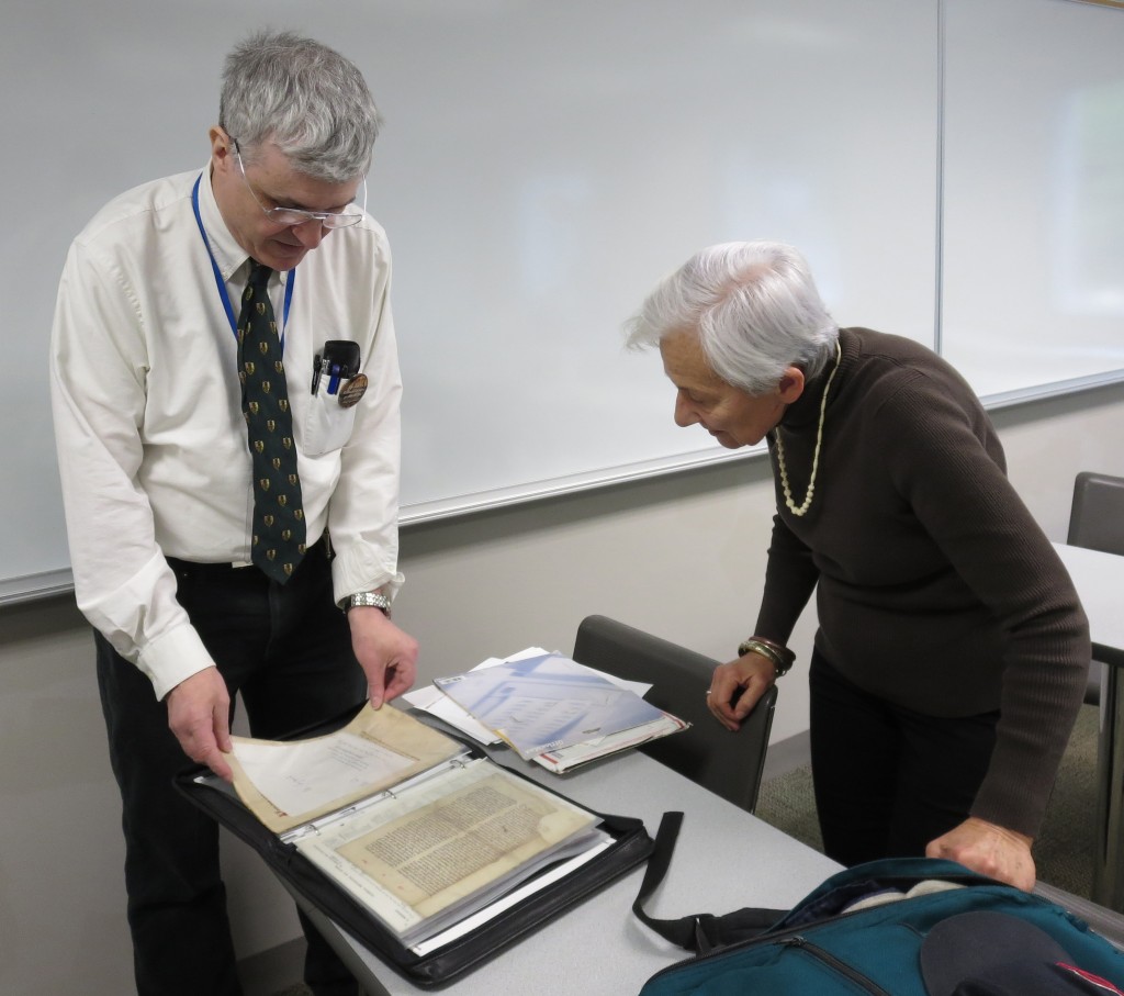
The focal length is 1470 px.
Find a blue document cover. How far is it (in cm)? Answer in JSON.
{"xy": [547, 703], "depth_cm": 187.6}
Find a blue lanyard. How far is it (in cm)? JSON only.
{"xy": [223, 281], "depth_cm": 180.5}
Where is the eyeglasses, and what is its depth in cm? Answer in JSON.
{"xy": [300, 211], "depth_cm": 168.1}
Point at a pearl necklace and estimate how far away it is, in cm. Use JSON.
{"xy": [815, 457], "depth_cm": 176.1}
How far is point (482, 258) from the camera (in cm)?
242.7
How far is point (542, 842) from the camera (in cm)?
152.8
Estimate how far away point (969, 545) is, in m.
1.56
